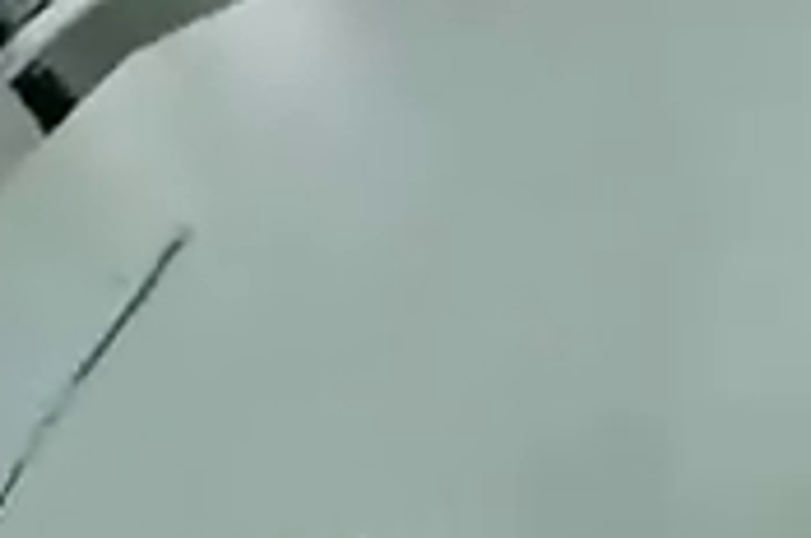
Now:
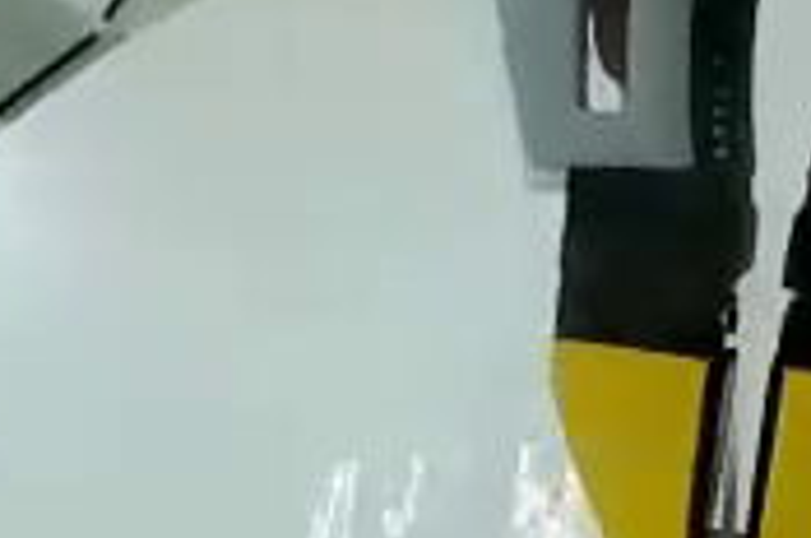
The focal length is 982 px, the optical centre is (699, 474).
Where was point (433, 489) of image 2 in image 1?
[718, 382]
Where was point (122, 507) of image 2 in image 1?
[368, 318]
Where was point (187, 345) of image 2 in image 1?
[487, 183]
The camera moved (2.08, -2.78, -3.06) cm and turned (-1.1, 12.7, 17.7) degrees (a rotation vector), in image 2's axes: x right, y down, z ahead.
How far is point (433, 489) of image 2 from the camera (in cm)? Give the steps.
Match in image 1: (718, 382)
Lens distortion: small
Without the rotation = (718, 382) rotated by (1.1, -12.7, -17.7) degrees = (468, 393)
Parallax in y = 393 - 489 = -96 px
Pixels from centre = 393 - 474 = -81 px
Depth = (focal length * move down - pixels from centre * move ahead) / parallax = (982 * (-2.78) - (-81) * (-3.06)) / (-96) = (-2729.96 - 247.86) / (-96) = -2977.82 / (-96) = 31.0 cm
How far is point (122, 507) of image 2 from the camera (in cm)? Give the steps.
Match in image 1: (368, 318)
Lens distortion: too large to triangulate
Depth ≈ 36.7 cm
